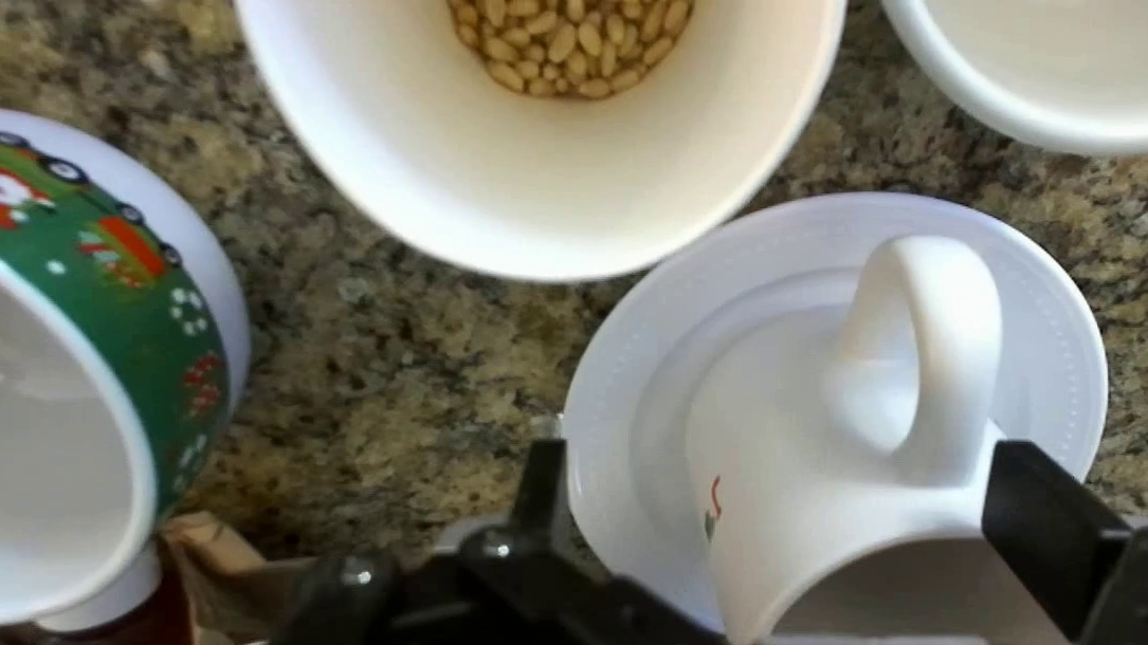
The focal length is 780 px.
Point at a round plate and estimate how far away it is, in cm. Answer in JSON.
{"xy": [776, 265], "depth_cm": 23.8}
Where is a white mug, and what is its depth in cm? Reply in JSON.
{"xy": [841, 437], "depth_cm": 19.6}
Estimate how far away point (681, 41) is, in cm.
19.7
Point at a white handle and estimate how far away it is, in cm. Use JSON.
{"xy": [926, 283], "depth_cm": 17.0}
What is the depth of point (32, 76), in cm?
21.3
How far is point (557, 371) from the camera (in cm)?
26.3
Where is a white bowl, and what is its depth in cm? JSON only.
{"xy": [535, 188], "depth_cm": 15.6}
